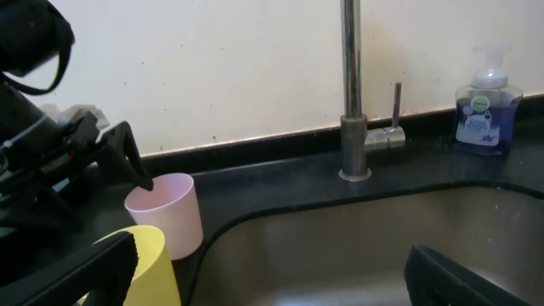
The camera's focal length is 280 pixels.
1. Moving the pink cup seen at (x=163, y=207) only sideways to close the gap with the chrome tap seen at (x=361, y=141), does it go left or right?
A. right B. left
A
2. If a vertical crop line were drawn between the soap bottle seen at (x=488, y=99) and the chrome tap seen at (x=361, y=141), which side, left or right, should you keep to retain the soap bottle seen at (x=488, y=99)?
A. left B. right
B
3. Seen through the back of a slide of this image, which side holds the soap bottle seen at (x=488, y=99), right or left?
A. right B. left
B
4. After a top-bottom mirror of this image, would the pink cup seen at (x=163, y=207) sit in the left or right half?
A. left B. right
A
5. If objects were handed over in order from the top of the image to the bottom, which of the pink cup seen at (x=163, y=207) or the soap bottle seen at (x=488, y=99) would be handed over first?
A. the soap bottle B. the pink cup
A
